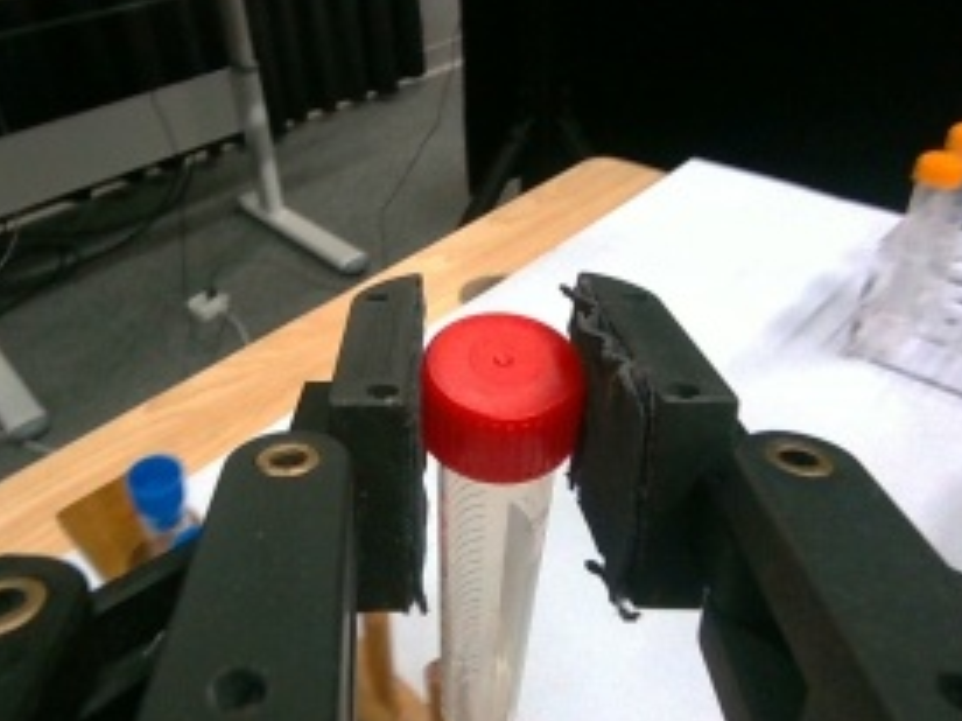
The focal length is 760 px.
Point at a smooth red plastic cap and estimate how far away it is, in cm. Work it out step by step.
Location: (501, 365)
Opposite edges: (503, 316), (503, 481)
Size in pixels = 481 - 316 = 165 px
Physical size ≈ 1.9 cm
Depth = focal length * physical size / size in pixels = 760 * 1.9 / 165 = 8.8 cm
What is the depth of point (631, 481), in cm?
7.6
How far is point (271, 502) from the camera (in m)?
0.064
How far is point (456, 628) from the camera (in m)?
0.115
